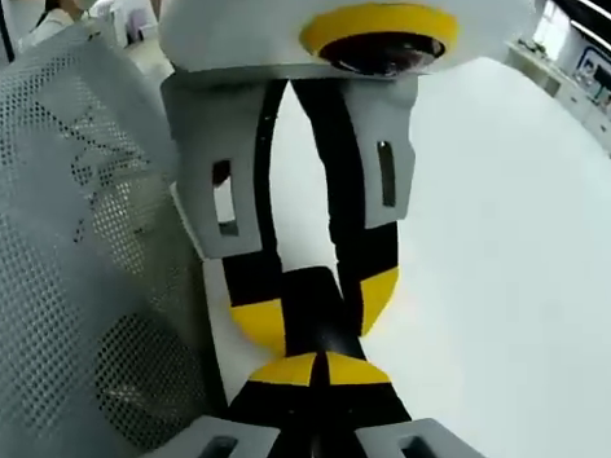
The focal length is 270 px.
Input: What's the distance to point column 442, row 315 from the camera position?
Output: Close to 162 mm.
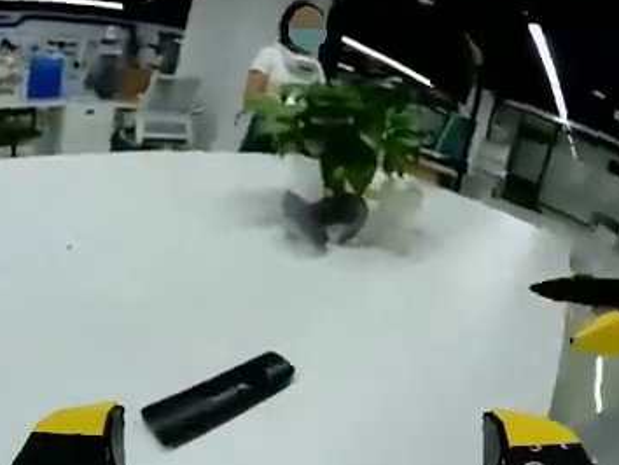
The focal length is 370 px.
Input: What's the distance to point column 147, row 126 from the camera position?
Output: Close to 2322 mm.
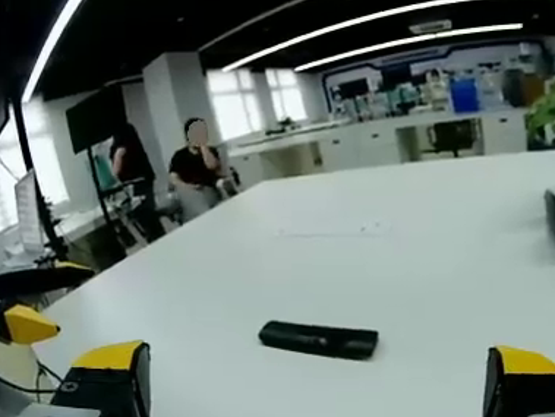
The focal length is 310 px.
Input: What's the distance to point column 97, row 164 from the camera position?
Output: Close to 1903 mm.
